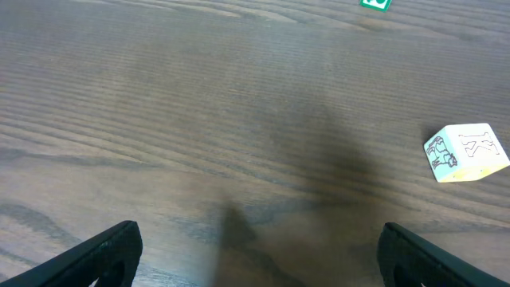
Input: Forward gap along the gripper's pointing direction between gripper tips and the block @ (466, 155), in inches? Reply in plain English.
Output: To be level with the block @ (466, 155), the gripper must still advance 2.8 in.
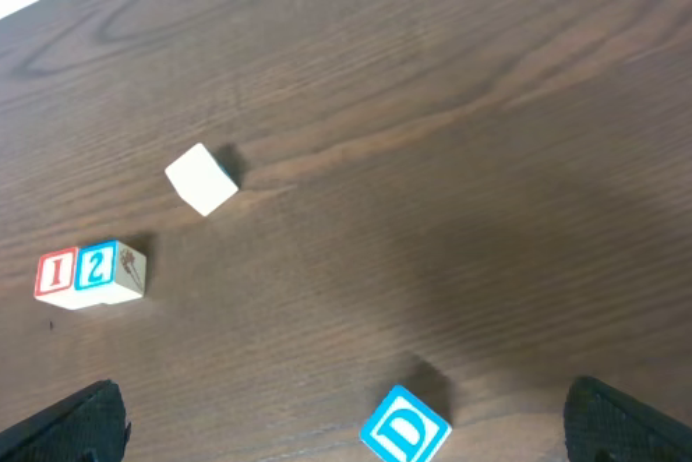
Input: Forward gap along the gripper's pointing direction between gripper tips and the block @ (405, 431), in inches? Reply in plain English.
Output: To be level with the block @ (405, 431), the gripper must still advance 3.0 in.
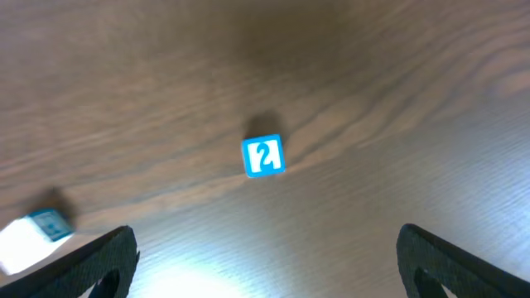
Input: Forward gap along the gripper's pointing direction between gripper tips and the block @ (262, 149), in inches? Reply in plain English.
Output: To be level with the block @ (262, 149), the gripper must still advance 4.6 in.
